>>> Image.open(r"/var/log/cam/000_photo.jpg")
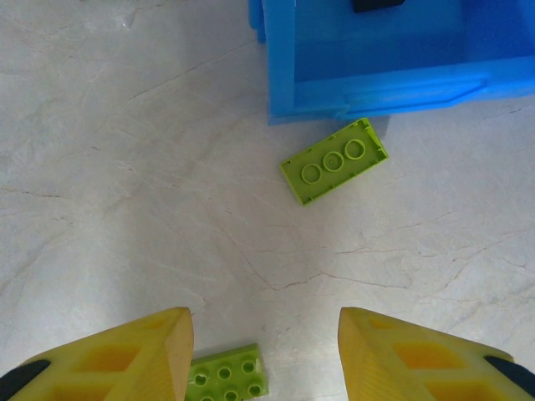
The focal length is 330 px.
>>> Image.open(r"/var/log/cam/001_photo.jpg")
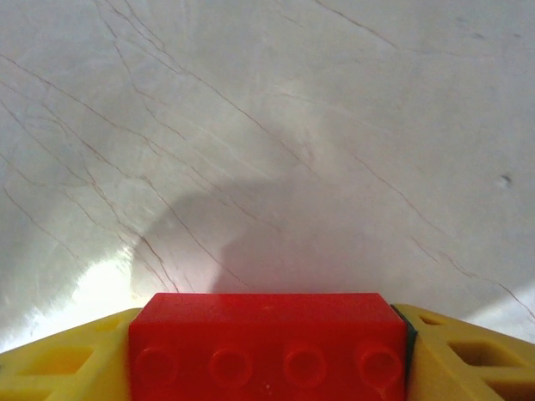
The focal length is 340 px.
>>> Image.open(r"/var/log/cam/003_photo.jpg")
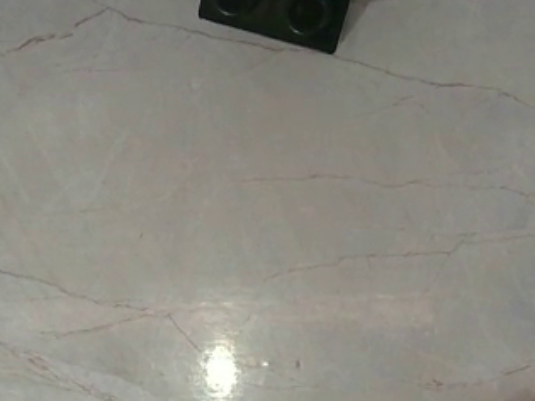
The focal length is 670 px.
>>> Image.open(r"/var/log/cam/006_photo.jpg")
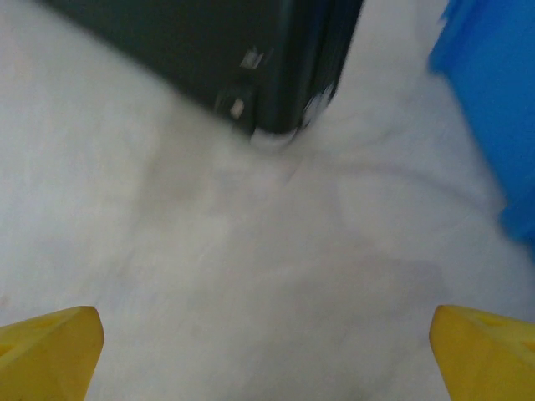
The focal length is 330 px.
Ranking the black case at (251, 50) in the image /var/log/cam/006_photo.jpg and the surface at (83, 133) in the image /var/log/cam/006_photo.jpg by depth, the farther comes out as the surface at (83, 133) in the image /var/log/cam/006_photo.jpg.
